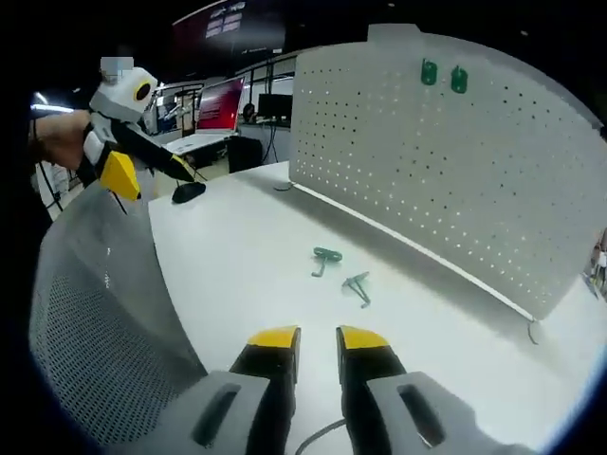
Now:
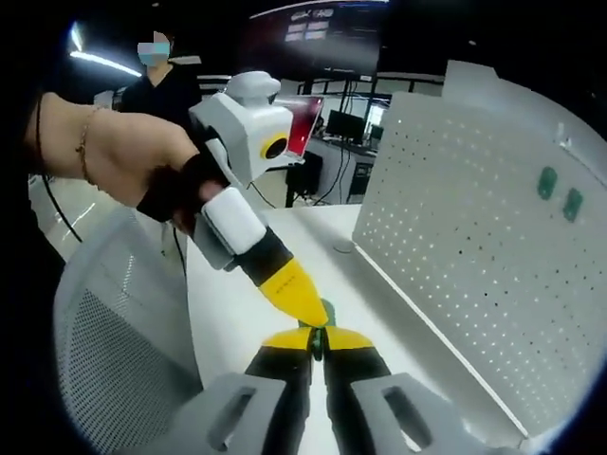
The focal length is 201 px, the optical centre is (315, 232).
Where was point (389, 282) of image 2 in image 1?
[328, 202]
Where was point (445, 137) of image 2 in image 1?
[339, 72]
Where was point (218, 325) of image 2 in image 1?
[185, 261]
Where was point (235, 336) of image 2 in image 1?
[201, 264]
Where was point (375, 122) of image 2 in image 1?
hidden
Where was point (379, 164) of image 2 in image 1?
[295, 110]
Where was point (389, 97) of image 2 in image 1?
hidden
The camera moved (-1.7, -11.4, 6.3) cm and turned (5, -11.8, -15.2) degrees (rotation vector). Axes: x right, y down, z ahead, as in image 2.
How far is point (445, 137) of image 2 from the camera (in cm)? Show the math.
Same point in image 1: (339, 72)
Lens distortion: too large to triangulate
Depth by eye ≈ 24.6 cm
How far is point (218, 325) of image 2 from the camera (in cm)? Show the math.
Same point in image 1: (185, 261)
Lens distortion: too large to triangulate
Depth by eye ≈ 24.8 cm
